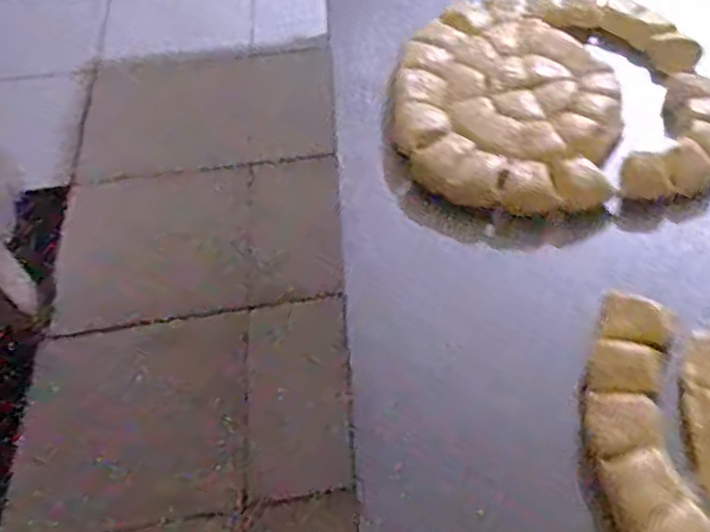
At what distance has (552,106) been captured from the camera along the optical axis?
59.7 cm

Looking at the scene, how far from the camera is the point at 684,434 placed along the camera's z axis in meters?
0.442

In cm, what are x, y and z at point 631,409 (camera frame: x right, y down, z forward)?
(17.8, 9.1, 44.1)

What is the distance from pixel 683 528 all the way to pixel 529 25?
475mm

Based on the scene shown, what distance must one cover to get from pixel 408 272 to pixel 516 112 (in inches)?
7.32

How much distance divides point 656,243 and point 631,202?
39 mm

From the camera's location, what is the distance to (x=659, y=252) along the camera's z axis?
538 mm

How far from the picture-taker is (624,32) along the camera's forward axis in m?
0.644

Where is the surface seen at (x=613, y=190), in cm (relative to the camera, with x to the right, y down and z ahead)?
(21.4, -6.2, 55.6)

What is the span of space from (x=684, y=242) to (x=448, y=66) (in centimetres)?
26.5

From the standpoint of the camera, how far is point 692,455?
1.424ft

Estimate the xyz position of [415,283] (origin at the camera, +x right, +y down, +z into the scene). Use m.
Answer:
(0.048, 0.011, 0.523)

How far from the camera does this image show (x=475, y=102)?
0.612 m

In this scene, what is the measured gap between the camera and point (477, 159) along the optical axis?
57.3 centimetres

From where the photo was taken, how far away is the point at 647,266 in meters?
0.537

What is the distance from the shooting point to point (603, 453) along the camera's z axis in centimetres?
43.8
